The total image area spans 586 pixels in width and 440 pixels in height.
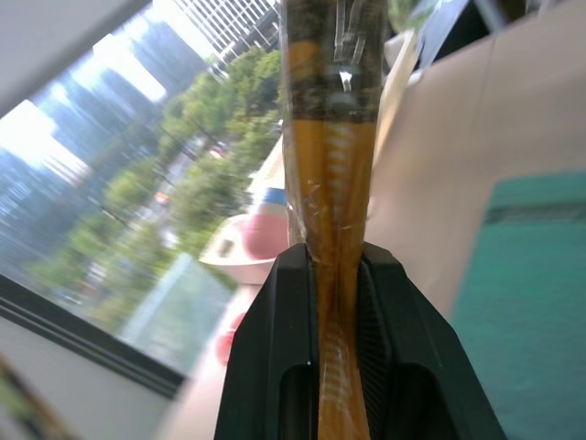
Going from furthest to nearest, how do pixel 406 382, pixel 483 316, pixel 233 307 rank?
pixel 233 307, pixel 483 316, pixel 406 382

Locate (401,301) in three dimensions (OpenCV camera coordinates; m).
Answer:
(0.021, 0.015, 0.068)

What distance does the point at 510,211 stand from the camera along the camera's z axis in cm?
34.6

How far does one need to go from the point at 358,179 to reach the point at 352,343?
0.121 ft

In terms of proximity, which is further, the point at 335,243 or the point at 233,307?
the point at 233,307

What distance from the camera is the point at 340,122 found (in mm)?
76

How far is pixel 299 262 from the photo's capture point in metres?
0.078

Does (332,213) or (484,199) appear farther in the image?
(484,199)

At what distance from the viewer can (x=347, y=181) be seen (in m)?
0.078

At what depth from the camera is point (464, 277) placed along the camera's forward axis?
0.328 meters

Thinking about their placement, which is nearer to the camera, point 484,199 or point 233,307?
point 484,199

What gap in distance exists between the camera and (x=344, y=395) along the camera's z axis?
8.6 cm

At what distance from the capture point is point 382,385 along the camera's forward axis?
64 mm

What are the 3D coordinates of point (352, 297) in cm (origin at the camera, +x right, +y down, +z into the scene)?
(1.3, 1.7, 8.1)

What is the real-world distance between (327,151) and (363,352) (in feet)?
0.140

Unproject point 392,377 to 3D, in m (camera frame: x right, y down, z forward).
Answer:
(0.017, 0.026, 0.061)

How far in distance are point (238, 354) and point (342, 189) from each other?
0.129 feet

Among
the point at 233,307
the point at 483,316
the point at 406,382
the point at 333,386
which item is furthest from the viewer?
the point at 233,307

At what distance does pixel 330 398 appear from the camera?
0.284ft

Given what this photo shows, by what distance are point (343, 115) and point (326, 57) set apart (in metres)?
0.013

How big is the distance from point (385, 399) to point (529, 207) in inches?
13.48

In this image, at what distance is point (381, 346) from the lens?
0.064m
